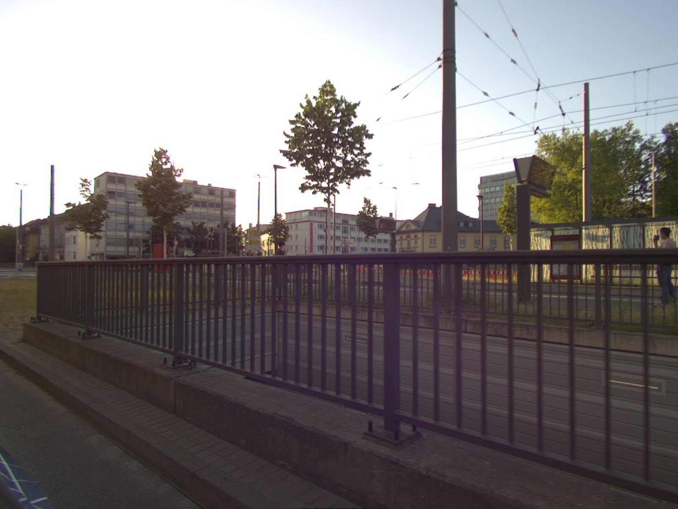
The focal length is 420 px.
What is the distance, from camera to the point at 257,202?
206 ft

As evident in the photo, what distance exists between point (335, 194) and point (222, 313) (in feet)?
15.7

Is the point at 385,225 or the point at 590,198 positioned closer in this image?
the point at 590,198

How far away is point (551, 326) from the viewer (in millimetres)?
6646

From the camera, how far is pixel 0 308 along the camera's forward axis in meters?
12.8

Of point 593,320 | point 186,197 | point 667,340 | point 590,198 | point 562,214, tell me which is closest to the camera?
point 667,340

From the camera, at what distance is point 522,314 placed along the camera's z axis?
26.2 feet

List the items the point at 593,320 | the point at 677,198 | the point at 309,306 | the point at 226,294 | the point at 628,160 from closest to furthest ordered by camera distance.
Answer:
the point at 593,320 → the point at 309,306 → the point at 226,294 → the point at 677,198 → the point at 628,160

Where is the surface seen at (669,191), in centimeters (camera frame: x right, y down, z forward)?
(3897, -716, 4982)

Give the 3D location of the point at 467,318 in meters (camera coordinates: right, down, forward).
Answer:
(2.33, 1.14, 7.67)

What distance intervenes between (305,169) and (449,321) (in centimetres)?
589

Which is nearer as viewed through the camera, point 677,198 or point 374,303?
point 374,303

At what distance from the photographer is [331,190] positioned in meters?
11.8

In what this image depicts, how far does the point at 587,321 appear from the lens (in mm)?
6432

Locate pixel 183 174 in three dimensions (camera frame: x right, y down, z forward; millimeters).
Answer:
(-6954, -3474, 18926)

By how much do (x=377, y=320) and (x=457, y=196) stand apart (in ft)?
11.1

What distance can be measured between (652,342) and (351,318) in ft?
17.5

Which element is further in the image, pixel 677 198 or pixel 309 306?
pixel 677 198

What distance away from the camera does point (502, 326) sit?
7037 millimetres

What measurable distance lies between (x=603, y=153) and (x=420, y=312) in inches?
2391

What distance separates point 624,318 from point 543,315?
126cm

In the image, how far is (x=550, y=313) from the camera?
8.24 meters

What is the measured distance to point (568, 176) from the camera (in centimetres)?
5612
